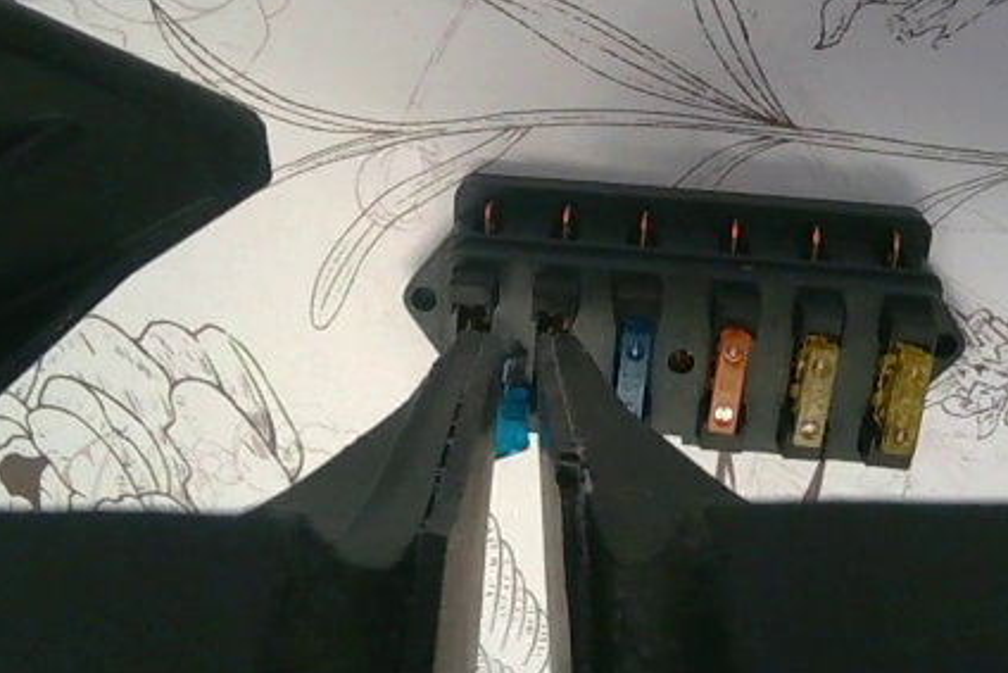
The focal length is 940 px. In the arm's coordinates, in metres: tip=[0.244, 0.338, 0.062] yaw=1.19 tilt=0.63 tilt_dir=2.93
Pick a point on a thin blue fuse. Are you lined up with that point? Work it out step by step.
Thin blue fuse: at (635, 334)
Going straight down, the gripper lands at: (517, 305)
Offset right in the picture: about 0.021 m
Offset up in the picture: about -0.002 m
Picture right, in the arm's axes = (cos(yaw), sin(yaw)) = (cos(1.19), sin(1.19)) = (0.372, 0.928)
Picture up, in the arm's axes = (-sin(yaw), cos(yaw)) = (-0.928, 0.372)
Move = offset right * picture right + offset up * picture up = 0.021 * (0.372, 0.928) + (-0.002) * (-0.928, 0.372) = (0.010, 0.019) m
New position = tip + move = (0.244, 0.338) + (0.010, 0.019) = (0.254, 0.357) m
Distance to move = sqrt(0.010^2 + 0.019^2) = 0.021 m
Lined up (within 0.02 m)? 0.021 >= 0.02, so no
